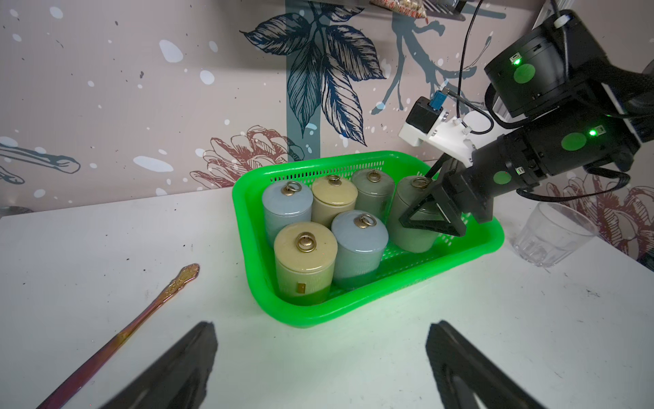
**Distance from the end of the fingers to the bright green basket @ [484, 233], please. (in centimeters) No need to be exact.**
35 cm.

**Tell the distance of the fingers tips to the blue-grey canister @ [287, 198]. (in centimeters) No need to be exact.**
26 cm.

**Estimate how much forward motion is left before the fingertips draw even with the olive tea canister @ [305, 242]. (in centimeters) No need to be exact.**
16 cm.

**how far to the green canister @ [414, 240] from the fingertips
(in centimeters) No need to be exact.**
30 cm.

**How far laterally do the gripper fingers have to travel to be aligned with the olive tea canister @ [305, 242] in centimeters? No need to be exact.**
Left: 2 cm.

